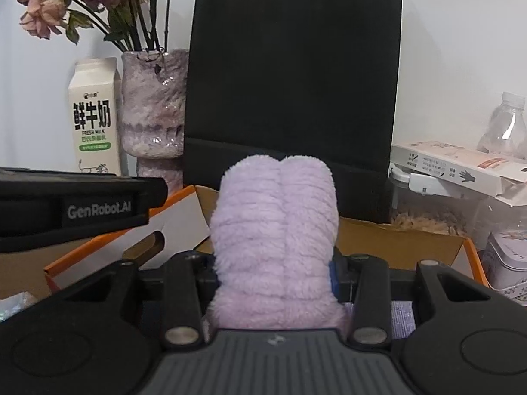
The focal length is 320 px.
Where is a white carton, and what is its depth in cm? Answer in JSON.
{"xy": [96, 81], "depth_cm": 38.9}
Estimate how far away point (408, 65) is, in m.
0.376
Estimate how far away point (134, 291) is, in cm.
7.9
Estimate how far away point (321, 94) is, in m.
0.317
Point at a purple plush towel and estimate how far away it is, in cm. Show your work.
Position in the image: (275, 220)
Opposite edges: (212, 242), (334, 242)
Size in pixels = 334 − 212 = 122 px
Actual size ≈ 3.9 cm
Depth = focal length × actual size / size in pixels = 320 × 3.9 / 122 = 10.2 cm
